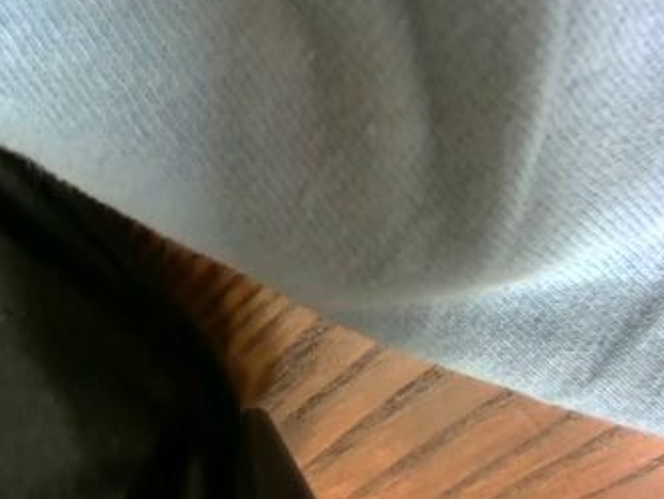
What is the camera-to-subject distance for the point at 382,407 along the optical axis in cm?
11.3

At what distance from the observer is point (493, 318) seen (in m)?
0.07

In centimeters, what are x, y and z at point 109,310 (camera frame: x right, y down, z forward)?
(-3.3, 0.9, 9.4)

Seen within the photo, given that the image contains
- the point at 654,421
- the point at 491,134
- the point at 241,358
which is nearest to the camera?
the point at 491,134

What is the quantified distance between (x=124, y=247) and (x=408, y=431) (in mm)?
59

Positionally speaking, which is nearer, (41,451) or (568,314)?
(568,314)

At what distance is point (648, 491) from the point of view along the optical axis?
12.8cm

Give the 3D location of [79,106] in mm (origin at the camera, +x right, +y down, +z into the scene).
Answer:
(-20, -12, 50)

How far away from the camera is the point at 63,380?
10.1 cm

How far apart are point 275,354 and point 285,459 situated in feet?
0.10

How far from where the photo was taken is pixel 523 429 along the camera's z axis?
0.384ft

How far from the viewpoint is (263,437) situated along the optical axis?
0.08 metres

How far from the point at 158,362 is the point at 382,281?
49mm

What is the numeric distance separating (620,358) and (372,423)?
0.160ft

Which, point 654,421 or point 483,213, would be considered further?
point 654,421

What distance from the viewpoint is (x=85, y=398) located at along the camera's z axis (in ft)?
0.34

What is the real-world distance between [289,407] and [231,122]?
70 millimetres

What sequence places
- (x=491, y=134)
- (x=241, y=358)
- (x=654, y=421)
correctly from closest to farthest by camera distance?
(x=491, y=134)
(x=654, y=421)
(x=241, y=358)

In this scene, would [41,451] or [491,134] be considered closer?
[491,134]

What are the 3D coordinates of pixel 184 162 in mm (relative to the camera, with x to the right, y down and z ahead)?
(-13, -7, 55)

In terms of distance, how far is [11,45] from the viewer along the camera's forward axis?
0.05 metres

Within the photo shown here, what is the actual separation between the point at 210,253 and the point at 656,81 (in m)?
0.04

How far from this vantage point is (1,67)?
0.154 feet
